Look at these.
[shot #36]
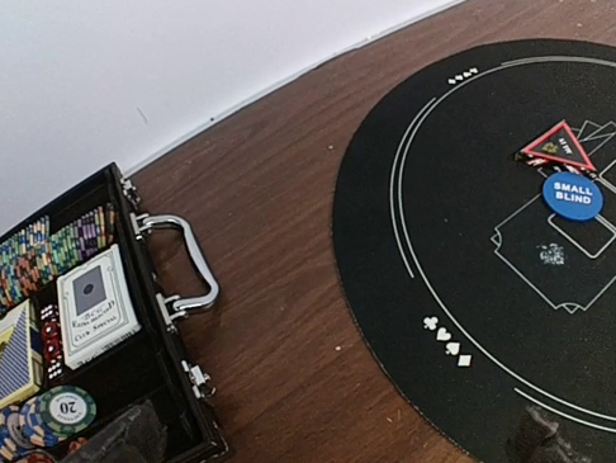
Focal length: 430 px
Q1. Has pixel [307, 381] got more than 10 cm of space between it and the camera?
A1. Yep.

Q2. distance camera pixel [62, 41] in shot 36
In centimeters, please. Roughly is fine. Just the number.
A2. 33

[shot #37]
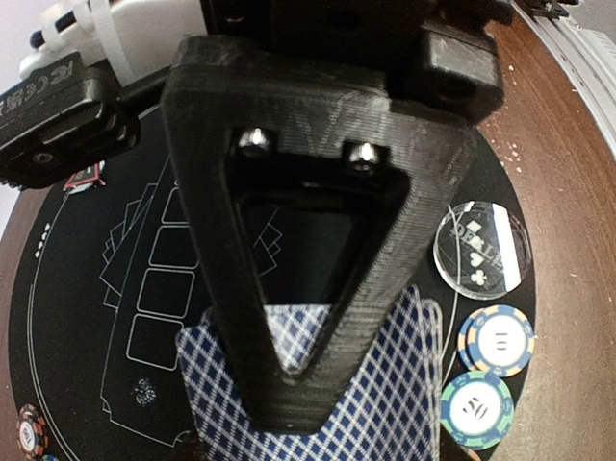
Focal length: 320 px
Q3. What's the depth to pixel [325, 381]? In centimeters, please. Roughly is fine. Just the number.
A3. 7

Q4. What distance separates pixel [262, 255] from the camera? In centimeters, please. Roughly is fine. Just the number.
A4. 21

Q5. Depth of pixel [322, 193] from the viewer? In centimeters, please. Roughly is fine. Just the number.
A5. 9

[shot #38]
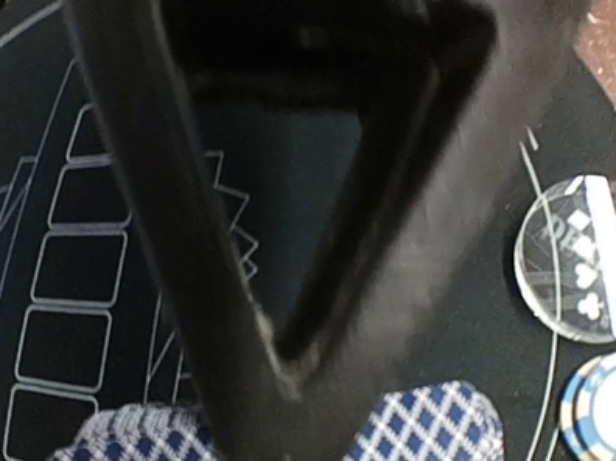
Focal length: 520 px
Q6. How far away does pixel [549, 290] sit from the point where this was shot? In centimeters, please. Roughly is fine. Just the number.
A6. 17

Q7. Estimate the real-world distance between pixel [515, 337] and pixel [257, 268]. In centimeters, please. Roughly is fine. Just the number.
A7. 10

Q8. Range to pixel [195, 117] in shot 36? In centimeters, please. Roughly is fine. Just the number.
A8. 46

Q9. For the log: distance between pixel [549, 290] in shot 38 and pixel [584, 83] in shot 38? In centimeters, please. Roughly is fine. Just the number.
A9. 10

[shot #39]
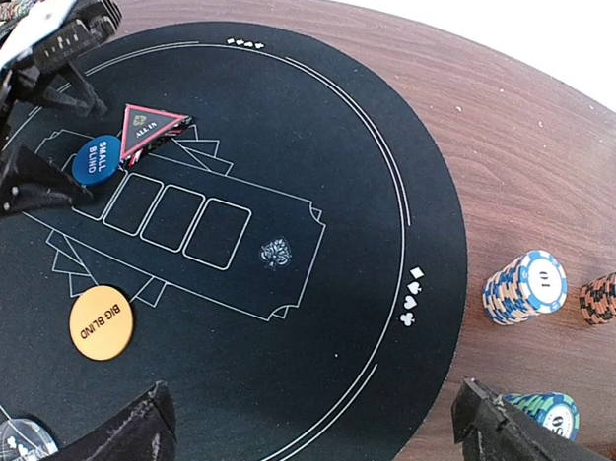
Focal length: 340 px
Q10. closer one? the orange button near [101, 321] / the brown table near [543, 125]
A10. orange button

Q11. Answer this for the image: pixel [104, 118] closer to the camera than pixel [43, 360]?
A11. Nope.

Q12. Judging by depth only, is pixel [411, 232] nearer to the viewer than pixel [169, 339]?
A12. Nope.

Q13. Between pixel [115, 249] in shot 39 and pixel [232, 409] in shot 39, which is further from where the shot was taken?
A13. pixel [115, 249] in shot 39

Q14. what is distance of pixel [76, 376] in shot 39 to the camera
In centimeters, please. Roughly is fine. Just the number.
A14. 17

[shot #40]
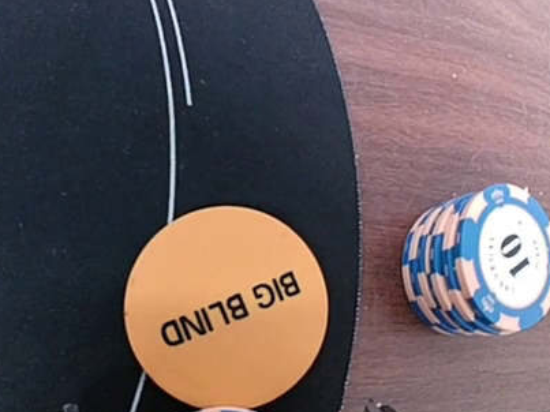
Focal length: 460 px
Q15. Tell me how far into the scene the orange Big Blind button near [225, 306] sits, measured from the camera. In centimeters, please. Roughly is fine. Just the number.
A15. 10

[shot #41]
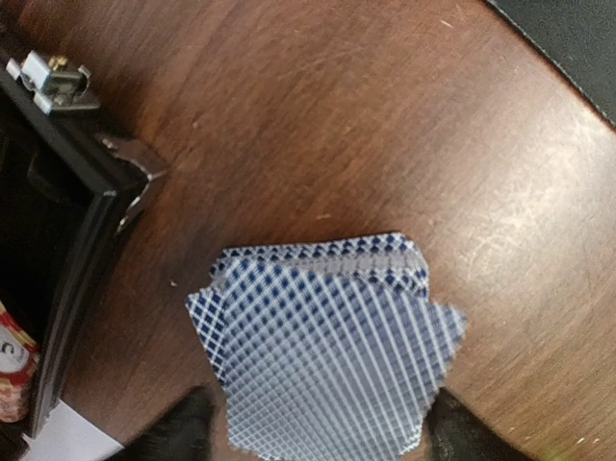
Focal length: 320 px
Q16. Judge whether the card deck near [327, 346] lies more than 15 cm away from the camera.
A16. Nope.

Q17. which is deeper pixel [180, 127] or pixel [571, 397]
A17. pixel [571, 397]

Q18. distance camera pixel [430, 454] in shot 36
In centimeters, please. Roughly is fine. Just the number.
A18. 20

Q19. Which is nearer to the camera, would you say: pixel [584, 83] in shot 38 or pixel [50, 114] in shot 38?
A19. pixel [584, 83] in shot 38

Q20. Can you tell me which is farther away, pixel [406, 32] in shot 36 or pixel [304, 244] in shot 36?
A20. pixel [406, 32] in shot 36

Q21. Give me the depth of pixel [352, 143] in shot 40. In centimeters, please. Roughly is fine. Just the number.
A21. 13

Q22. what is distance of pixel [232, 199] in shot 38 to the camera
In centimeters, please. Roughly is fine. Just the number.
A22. 21

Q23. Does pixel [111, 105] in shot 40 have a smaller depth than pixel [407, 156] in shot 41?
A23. Nope.

